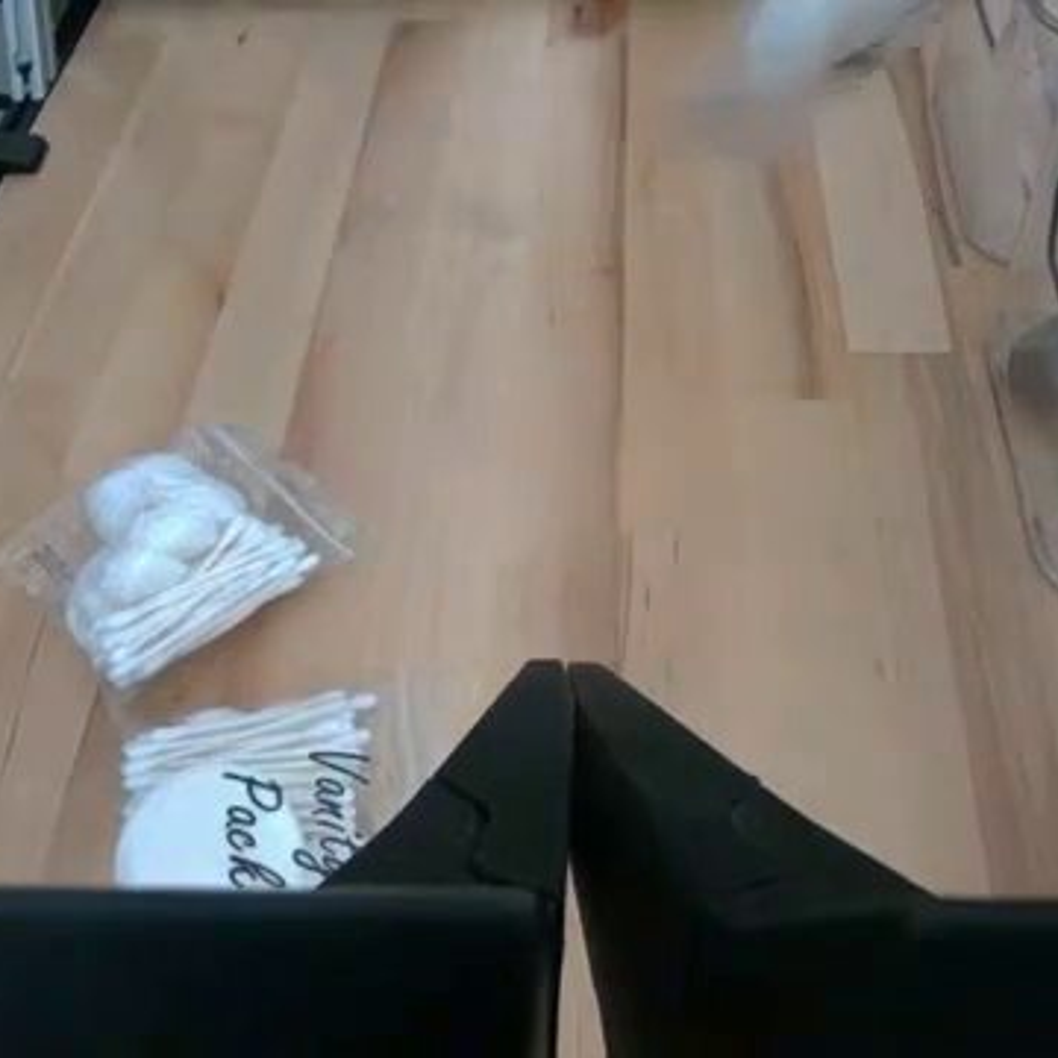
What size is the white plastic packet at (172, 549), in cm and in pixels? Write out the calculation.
Real size ≈ 10.2 cm
Endpoints: (65, 618), (298, 471)
Size in the image = √((298 - 65)² + (618 - 471)²) = 275 px
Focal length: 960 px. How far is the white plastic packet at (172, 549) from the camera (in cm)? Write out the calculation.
Depth = focal length · real size / size in the image = 960 · 10.2 / 275 = 35.6 cm
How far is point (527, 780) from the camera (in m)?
0.074
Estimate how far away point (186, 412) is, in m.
0.406
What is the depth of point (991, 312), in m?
0.398
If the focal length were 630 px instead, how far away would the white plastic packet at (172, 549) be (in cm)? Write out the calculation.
Depth = focal length · real size / size in the image = 630 · 10.2 / 275 = 23.4 cm
